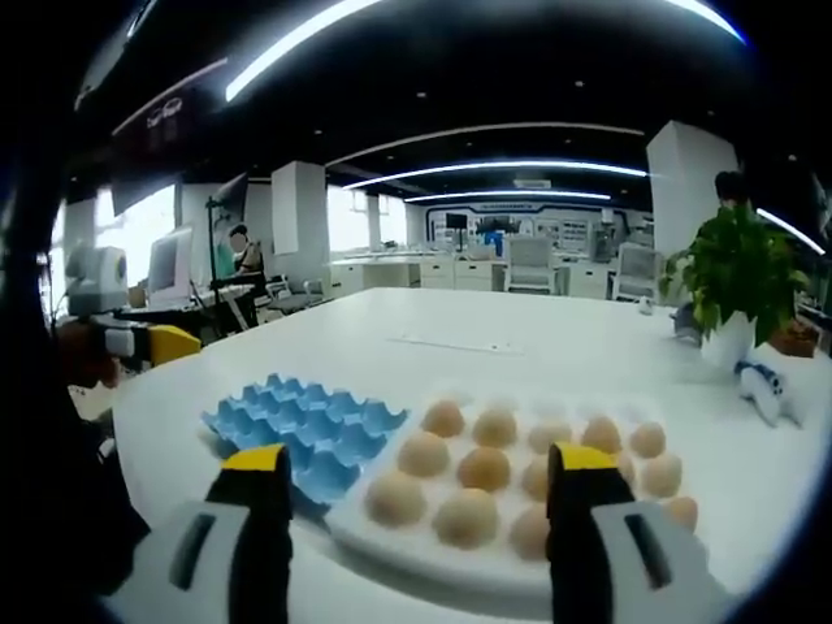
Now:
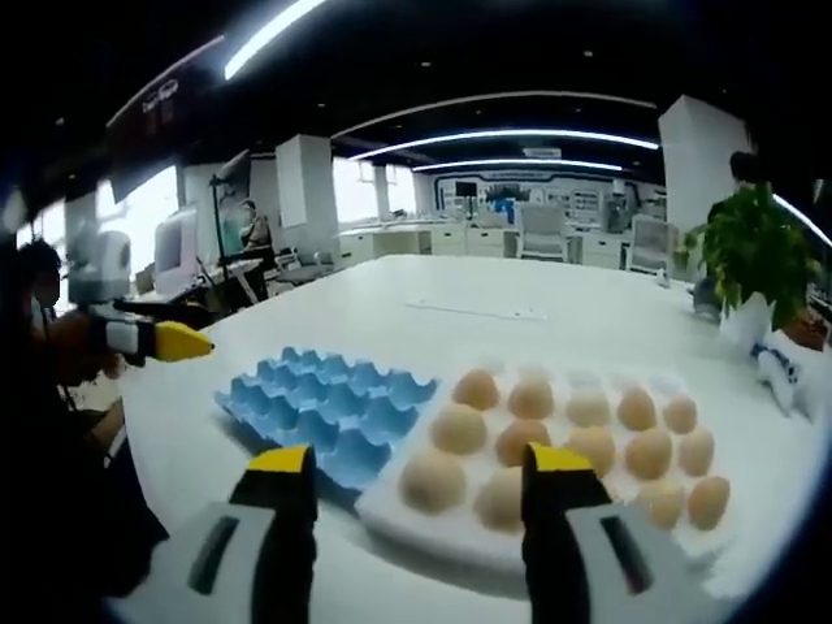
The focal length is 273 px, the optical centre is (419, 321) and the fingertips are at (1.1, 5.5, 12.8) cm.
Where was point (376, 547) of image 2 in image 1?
[343, 559]
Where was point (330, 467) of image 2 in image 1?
[305, 484]
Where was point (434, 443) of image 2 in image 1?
[400, 467]
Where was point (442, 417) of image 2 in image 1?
[409, 444]
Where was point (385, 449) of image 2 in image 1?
[355, 470]
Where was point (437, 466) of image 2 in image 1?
[401, 486]
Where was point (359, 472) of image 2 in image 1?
[330, 490]
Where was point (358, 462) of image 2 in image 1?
[329, 480]
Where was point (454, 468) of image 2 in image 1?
[416, 489]
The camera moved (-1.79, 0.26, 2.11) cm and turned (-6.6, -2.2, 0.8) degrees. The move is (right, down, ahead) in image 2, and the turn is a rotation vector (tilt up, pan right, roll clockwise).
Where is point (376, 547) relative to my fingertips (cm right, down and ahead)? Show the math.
Match in image 1: (343, 559)
Lens distortion: too large to triangulate
Estimated depth ≈ 13.8 cm
Right of the camera ≈ -3.0 cm
Down from the camera ≈ 15.6 cm
From the fingertips = (right, down, depth) - fingertips = (-3.0, 15.6, 13.8) - (1.1, 5.5, 12.8) = (-4.1, 10.1, 1.0) cm
Between the fingers? no
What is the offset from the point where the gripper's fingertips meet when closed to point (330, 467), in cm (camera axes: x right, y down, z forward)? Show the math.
Match in image 1: (305, 484)
Lens distortion: too large to triangulate
Estimated depth ≈ 17.9 cm
Right of the camera ≈ -6.8 cm
Down from the camera ≈ 11.1 cm
From the fingertips = (right, down, depth) - fingertips = (-6.8, 11.1, 17.9) - (1.1, 5.5, 12.8) = (-7.9, 5.6, 5.1) cm
Between the fingers? no
